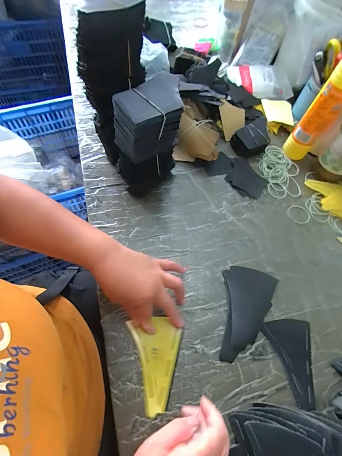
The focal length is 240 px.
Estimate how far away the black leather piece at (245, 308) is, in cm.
40.3
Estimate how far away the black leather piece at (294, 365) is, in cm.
37.6
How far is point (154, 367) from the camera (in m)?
0.353
